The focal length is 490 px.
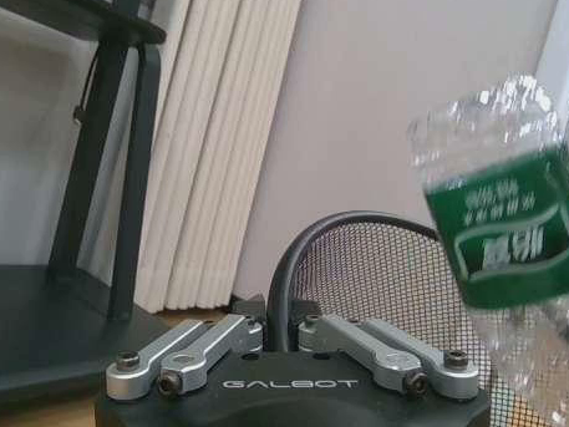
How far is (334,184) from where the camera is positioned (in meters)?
1.175

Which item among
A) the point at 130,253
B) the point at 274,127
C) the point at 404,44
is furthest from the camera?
the point at 274,127

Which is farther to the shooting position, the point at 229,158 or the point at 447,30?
the point at 229,158

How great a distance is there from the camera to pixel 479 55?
1.004 metres

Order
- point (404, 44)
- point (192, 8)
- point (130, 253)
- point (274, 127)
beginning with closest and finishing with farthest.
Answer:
point (130, 253) < point (192, 8) < point (404, 44) < point (274, 127)

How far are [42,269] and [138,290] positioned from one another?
20.3 centimetres

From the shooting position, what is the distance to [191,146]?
1080mm

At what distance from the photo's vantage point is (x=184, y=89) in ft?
3.367

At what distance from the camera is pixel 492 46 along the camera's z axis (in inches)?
39.02

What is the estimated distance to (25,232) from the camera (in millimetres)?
989

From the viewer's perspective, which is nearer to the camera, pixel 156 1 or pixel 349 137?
pixel 156 1

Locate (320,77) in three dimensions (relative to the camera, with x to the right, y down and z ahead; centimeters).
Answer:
(8.8, -33.7, 121.7)

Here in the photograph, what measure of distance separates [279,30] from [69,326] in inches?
32.57

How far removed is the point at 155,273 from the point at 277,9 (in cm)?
68.6

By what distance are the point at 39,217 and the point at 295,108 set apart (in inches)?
26.00

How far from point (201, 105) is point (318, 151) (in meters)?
0.311

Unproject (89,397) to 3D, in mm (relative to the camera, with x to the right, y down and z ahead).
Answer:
(-302, 285, 744)

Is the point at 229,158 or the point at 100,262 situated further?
the point at 229,158

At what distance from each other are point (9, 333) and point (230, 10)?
0.780 m

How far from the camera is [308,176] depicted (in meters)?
1.218

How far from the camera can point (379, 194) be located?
3.641 ft

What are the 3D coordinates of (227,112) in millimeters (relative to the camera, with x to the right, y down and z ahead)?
(-135, -236, 1135)

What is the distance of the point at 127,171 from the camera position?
2.732 ft
